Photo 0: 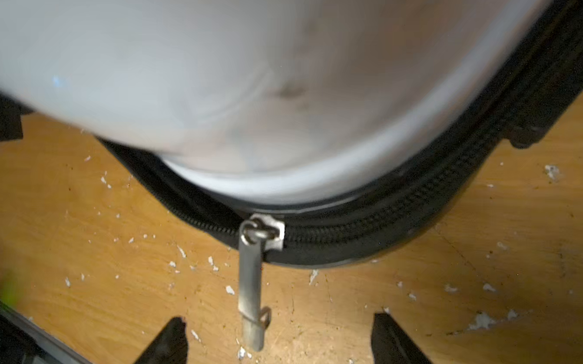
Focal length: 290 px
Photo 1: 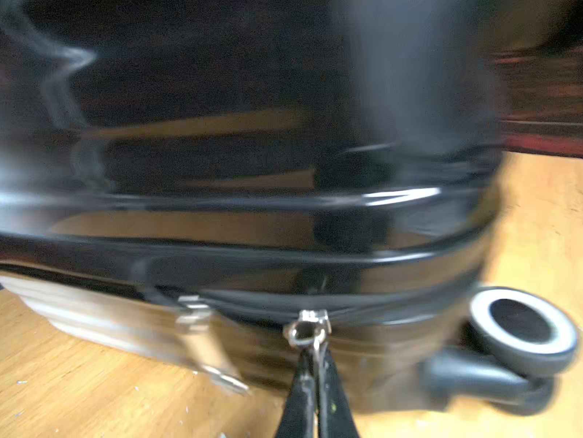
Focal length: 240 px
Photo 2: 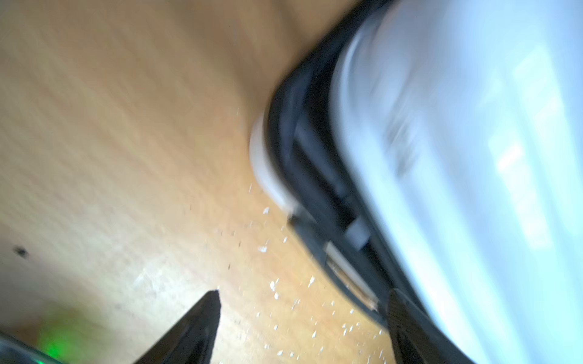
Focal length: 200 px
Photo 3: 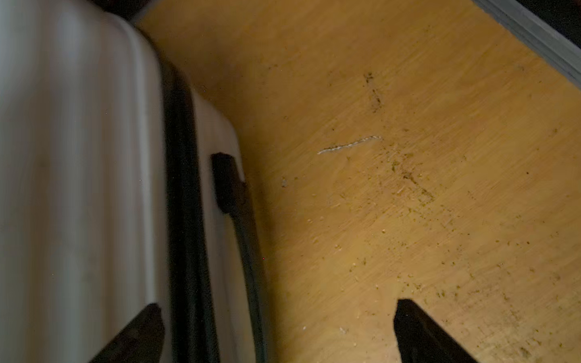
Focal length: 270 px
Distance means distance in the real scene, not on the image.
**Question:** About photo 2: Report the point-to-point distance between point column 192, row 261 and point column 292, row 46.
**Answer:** roughly 10.8 in

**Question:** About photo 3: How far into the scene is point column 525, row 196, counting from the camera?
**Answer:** roughly 9.5 in

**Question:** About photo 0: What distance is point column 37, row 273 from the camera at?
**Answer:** roughly 13.2 in

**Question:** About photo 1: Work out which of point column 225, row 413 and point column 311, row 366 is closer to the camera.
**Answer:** point column 311, row 366

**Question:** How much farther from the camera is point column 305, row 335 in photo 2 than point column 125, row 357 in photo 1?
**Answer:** 3.3 in

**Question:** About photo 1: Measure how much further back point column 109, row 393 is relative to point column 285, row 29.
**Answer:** roughly 5.6 in

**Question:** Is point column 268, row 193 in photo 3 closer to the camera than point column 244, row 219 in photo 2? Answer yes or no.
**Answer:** no

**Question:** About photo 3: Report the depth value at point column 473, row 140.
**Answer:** roughly 10.1 in

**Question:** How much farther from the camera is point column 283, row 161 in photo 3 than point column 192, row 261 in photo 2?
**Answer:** 2.6 in

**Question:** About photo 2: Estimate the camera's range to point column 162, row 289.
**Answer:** roughly 8.5 in

